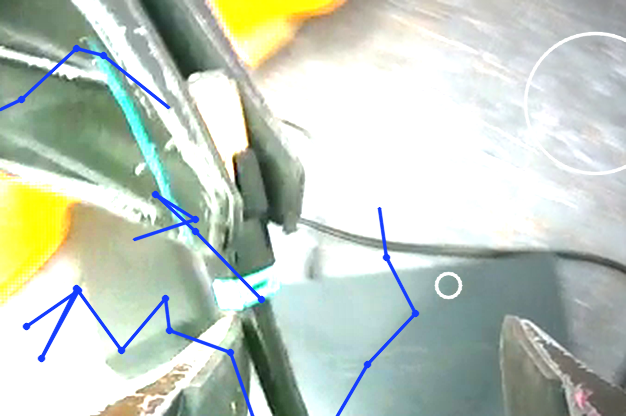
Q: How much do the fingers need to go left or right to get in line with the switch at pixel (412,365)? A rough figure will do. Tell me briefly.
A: Roughly 13 millimeters to the right.
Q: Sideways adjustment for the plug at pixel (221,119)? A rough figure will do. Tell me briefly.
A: 28 millimeters to the left, approximately.
